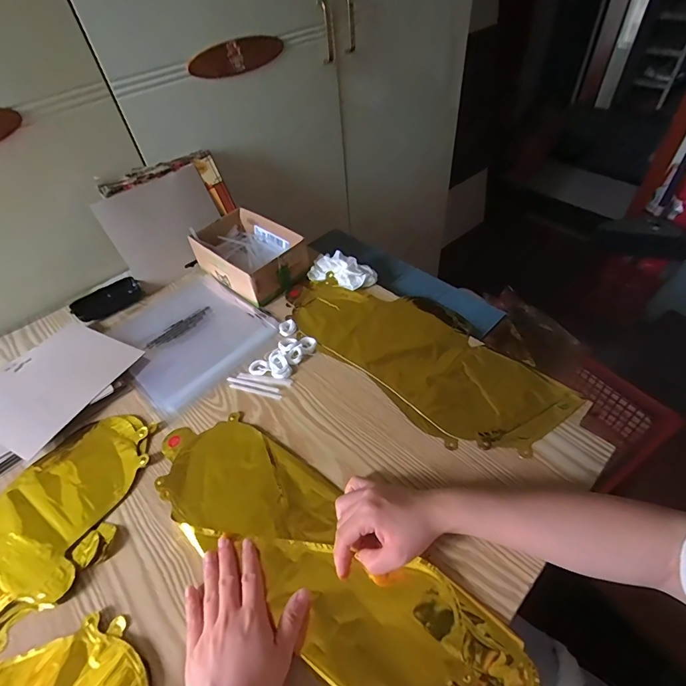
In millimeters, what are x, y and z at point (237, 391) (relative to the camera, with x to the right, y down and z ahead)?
(-147, 68, 542)

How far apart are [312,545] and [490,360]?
0.338m

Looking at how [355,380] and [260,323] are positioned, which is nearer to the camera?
[355,380]

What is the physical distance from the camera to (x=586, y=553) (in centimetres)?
34.8

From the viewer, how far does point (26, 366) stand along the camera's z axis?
1.929 ft

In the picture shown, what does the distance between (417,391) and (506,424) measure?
116 mm

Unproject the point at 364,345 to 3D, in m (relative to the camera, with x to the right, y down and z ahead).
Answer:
(0.032, 0.004, 0.582)

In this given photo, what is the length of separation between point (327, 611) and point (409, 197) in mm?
1368

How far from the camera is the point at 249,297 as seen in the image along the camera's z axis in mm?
650

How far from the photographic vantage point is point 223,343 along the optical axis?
1.996 feet

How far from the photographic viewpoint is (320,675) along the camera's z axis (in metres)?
0.329

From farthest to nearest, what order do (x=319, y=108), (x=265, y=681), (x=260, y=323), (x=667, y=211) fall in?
(x=667, y=211) > (x=319, y=108) > (x=260, y=323) > (x=265, y=681)

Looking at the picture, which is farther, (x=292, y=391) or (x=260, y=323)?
(x=260, y=323)

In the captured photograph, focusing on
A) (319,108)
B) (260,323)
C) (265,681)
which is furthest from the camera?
(319,108)

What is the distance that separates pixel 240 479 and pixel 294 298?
0.316 meters

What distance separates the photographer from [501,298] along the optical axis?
38.93 inches

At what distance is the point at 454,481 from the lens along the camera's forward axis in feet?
1.438

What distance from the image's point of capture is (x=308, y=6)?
77.3 cm

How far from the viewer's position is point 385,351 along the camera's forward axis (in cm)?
57.0

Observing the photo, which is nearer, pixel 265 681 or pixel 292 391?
pixel 265 681

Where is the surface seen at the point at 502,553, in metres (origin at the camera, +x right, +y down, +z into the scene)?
(0.157, 0.208, 0.383)

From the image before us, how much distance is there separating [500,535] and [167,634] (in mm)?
325

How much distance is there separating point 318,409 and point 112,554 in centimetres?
27.3
